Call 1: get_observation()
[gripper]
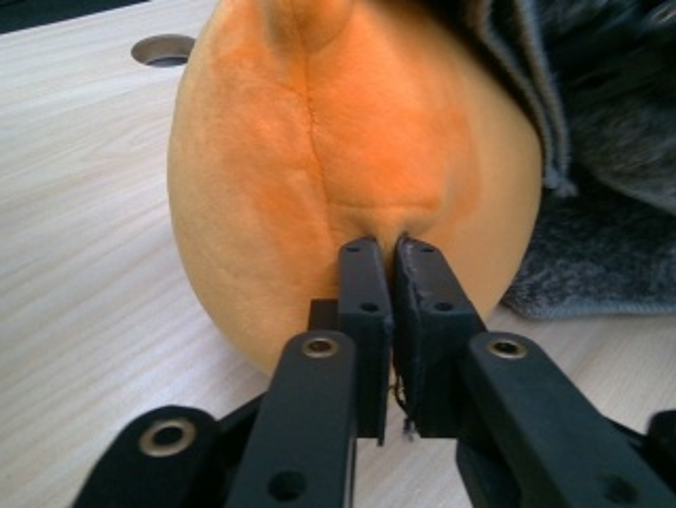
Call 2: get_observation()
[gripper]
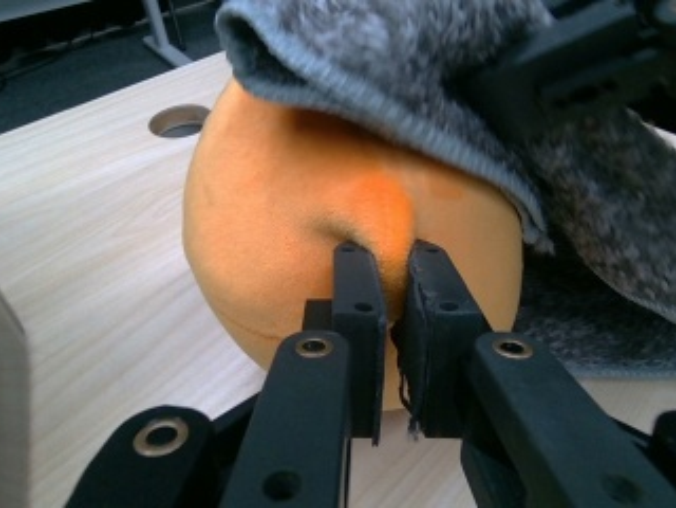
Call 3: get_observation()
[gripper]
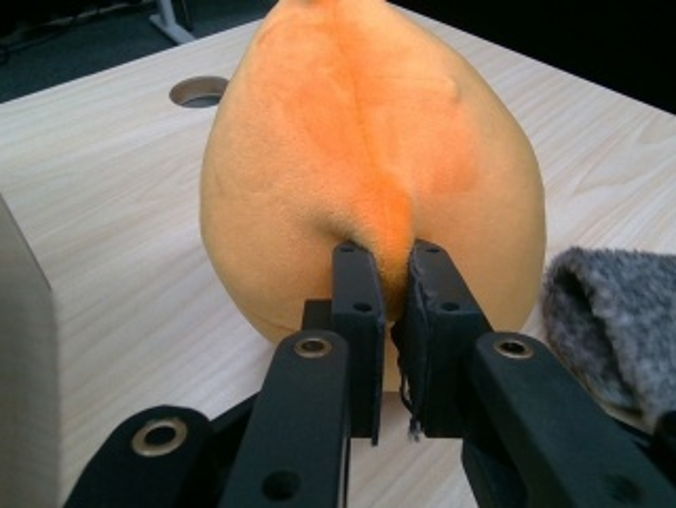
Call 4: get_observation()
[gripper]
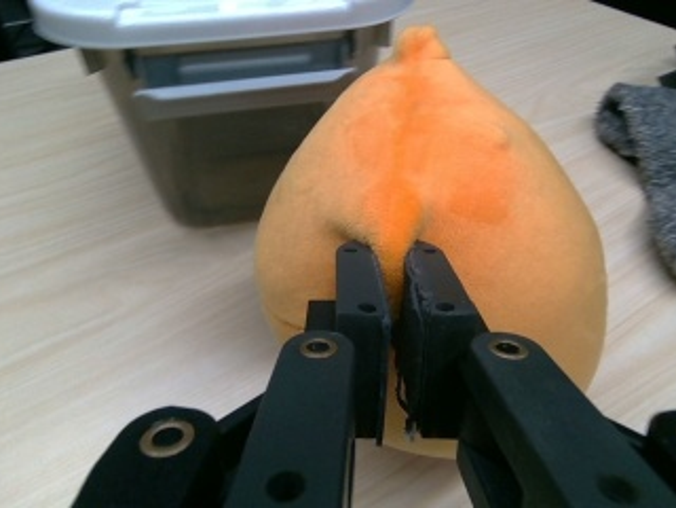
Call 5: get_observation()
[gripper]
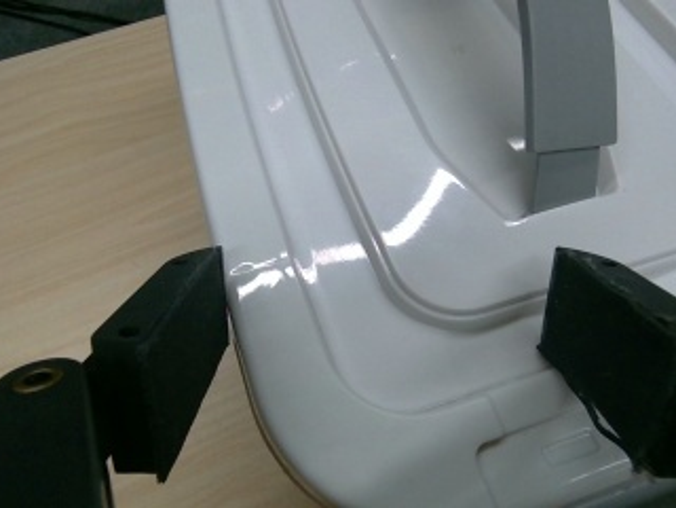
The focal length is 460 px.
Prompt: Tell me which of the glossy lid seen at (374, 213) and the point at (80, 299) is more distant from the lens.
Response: The point at (80, 299).

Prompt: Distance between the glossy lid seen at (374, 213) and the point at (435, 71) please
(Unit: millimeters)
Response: Around 77 mm.

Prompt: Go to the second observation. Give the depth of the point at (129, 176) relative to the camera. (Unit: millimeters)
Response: Around 315 mm.

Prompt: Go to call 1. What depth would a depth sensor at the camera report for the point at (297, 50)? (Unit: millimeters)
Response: Around 99 mm.

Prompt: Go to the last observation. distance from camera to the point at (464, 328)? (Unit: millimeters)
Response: Around 113 mm.

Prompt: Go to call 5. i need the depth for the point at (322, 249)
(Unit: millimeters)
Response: Around 130 mm.

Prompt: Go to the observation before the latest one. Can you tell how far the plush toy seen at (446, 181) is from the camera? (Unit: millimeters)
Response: Around 113 mm.

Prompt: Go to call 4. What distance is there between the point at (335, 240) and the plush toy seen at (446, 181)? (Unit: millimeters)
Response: Around 31 mm.

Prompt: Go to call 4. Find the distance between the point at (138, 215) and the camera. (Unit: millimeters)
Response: Around 300 mm.

